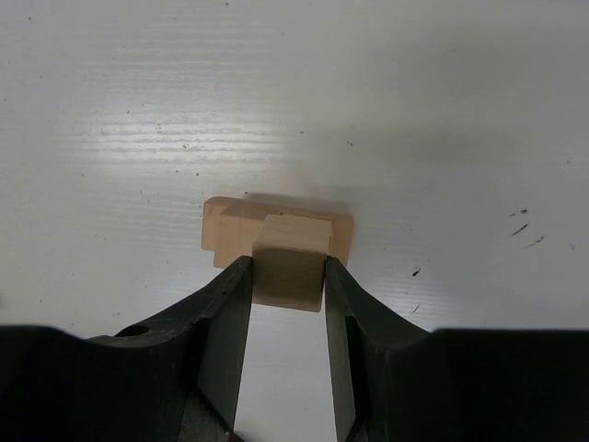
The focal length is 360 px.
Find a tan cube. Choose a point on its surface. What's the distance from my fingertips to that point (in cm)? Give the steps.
Where the fingertips would meet: at (288, 264), depth ~ 14.9 cm
Tan cube: at (291, 244), depth ~ 14.5 cm
Forward = object depth - fingertip depth = 14.5 - 14.9 = -0.4 cm
Right of the fingertips ~ 0.1 cm
Down from the fingertips ~ -0.9 cm
Total distance = sqrt(forward**2 + right**2 + down**2) = sqrt((-0.4)**2 + 0.1**2 + (-0.9)**2) = 1.0 cm
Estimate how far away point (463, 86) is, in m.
0.201
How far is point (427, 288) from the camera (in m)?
0.235
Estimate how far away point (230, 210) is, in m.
0.199
